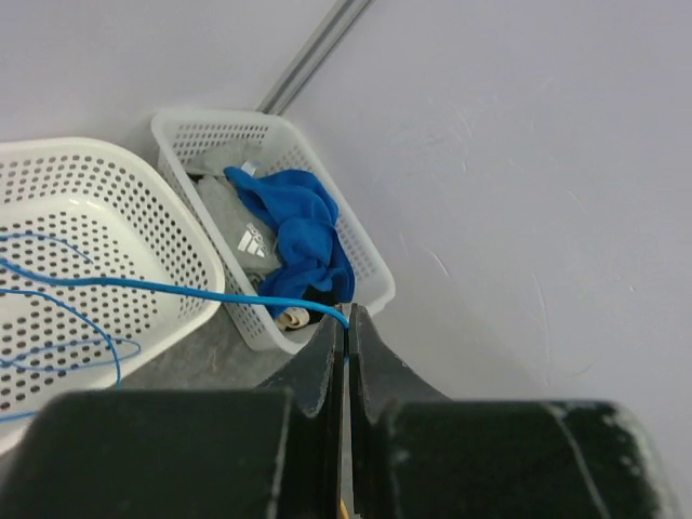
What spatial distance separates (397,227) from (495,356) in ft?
0.854

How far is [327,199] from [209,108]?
20.5 centimetres

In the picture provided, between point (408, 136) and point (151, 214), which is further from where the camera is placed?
point (408, 136)

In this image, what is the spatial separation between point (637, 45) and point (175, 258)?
0.579 m

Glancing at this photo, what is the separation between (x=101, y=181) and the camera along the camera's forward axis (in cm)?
48.7

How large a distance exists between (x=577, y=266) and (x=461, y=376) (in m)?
0.269

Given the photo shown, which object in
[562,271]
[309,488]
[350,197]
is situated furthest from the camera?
[350,197]

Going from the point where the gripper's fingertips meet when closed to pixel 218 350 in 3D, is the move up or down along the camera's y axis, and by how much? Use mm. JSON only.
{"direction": "down", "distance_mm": 93}

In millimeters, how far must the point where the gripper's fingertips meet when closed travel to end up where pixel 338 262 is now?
471

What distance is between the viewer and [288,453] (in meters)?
0.036

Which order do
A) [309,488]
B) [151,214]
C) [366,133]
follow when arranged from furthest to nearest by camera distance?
[366,133] > [151,214] > [309,488]

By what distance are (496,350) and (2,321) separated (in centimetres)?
63.0

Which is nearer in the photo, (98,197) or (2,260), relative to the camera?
(2,260)

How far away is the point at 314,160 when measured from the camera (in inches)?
26.95

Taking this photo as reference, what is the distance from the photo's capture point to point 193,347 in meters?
0.506

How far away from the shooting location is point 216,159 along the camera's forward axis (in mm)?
602

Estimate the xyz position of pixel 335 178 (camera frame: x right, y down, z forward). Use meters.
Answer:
(-0.027, -0.135, 0.700)

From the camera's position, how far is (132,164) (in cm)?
47.5

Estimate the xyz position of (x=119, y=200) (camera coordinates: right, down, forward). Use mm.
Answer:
(-280, -73, 506)

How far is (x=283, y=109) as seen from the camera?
688mm

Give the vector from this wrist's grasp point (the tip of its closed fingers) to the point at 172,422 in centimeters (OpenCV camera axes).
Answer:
(-1.2, -0.7, -11.8)

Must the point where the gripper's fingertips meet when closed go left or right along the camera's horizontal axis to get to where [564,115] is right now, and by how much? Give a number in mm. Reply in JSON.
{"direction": "right", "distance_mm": 265}

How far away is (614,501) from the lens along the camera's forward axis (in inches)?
1.10

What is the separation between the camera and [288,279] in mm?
530

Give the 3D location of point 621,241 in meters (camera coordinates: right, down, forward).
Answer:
(0.346, -0.025, 0.541)

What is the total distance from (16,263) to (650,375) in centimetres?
78.4
